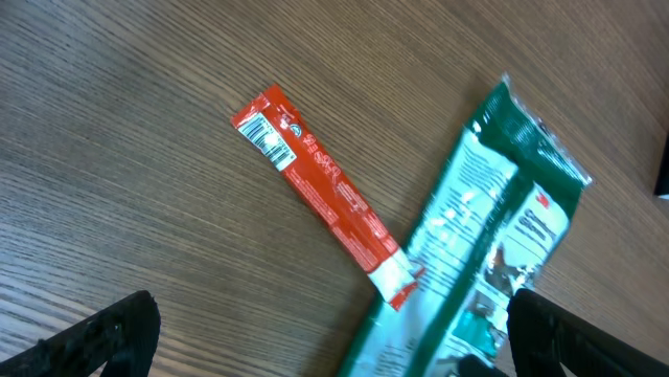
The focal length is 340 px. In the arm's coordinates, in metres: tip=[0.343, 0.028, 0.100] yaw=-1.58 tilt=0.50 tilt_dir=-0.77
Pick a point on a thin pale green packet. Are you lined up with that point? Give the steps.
Thin pale green packet: at (491, 228)
Going straight down, the gripper lands at: (265, 227)
Gap right in the picture ≈ 0.169 m
Gap up in the picture ≈ -0.010 m
Picture right, in the arm's axes = (cos(yaw), sin(yaw)) = (cos(-1.58), sin(-1.58)) = (-0.009, -1.000)
Picture up, in the arm's axes = (-sin(yaw), cos(yaw)) = (1.000, -0.009)
Move = gap right · picture right + gap up · picture up = 0.169 · (-0.009, -1.000) + (-0.010) · (1.000, -0.009) = (-0.012, -0.169) m
Goal = tip + move = (0.343, 0.028) + (-0.012, -0.169) = (0.331, -0.141) m
Distance to move = √((-0.012)² + (-0.169)²) = 0.169 m
Lined up (within 0.02 m)? 0.169 ≥ 0.02, so no
